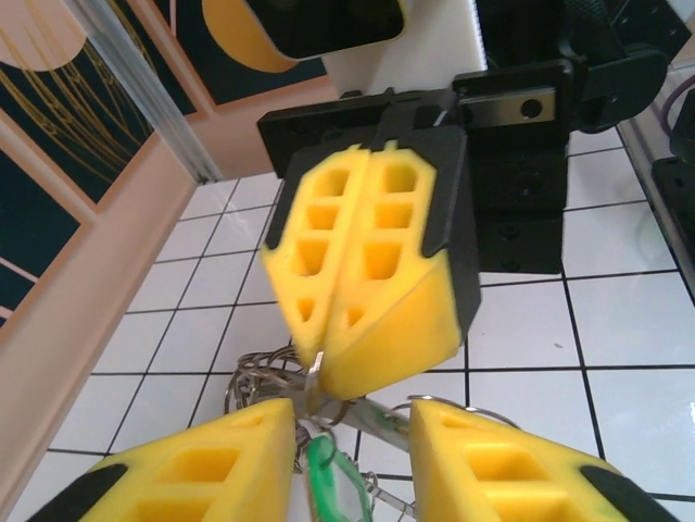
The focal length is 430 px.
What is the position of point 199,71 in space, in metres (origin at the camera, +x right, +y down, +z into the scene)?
(-0.253, -0.332, 0.738)

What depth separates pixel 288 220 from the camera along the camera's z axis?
11.9 centimetres

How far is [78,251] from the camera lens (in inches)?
24.87

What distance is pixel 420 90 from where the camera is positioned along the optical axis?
14.4cm

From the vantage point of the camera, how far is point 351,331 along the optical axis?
96 millimetres

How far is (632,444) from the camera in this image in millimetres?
326

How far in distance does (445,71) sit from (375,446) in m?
0.342

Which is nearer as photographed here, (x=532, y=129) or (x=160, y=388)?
(x=532, y=129)

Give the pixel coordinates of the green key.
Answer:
(326, 479)

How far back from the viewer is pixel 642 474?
0.312 metres

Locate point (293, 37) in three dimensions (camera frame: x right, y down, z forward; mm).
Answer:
(-15, -67, 127)

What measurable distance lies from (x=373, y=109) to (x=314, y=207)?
4.1cm

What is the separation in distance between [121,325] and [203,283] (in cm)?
13.8

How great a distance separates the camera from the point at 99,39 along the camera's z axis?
68.9 centimetres

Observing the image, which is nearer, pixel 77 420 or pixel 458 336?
pixel 458 336

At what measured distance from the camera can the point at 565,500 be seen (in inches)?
2.28

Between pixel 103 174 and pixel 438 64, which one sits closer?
pixel 438 64

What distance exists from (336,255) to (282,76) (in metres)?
0.697
